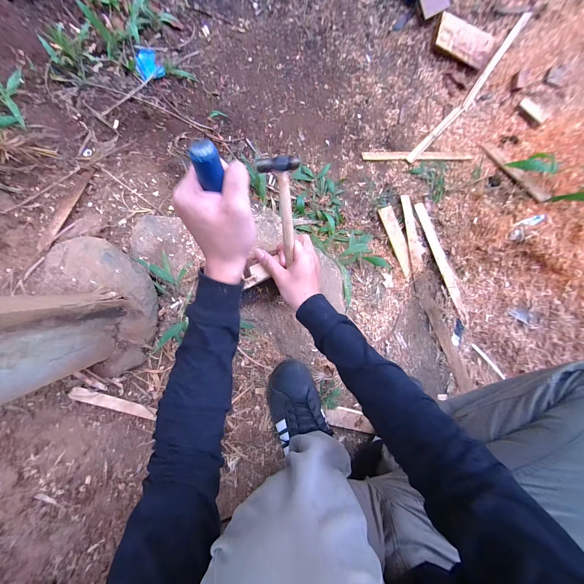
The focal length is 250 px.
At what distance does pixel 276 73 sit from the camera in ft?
2.527

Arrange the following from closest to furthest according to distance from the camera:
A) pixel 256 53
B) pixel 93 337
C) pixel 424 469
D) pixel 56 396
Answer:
pixel 424 469 < pixel 93 337 < pixel 56 396 < pixel 256 53

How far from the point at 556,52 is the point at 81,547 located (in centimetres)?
209.2

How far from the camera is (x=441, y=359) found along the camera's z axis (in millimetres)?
728

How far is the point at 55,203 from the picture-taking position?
0.491m

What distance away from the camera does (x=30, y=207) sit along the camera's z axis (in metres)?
0.473

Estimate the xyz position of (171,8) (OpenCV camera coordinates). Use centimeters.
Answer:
(-34.5, -81.2, 71.3)

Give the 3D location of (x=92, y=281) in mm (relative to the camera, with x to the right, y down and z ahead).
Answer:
(-305, -16, 381)

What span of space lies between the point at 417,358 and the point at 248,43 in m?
1.075

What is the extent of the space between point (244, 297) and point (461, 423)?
426 mm

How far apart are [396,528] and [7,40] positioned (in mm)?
1199

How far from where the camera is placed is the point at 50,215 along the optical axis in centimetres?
48.0

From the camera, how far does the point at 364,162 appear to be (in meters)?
0.785

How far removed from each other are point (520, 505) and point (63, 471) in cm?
61.2

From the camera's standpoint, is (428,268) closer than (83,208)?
No

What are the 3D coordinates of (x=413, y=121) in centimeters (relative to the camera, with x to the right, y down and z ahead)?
(42.6, -59.8, 87.5)

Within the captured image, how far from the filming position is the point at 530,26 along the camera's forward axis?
3.188ft

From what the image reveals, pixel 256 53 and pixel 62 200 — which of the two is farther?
pixel 256 53

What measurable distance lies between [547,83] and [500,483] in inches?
61.17

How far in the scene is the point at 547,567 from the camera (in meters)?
0.181

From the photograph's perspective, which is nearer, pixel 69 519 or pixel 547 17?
pixel 69 519

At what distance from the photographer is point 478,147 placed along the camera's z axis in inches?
35.71

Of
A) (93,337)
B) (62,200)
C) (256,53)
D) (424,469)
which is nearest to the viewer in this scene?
(424,469)
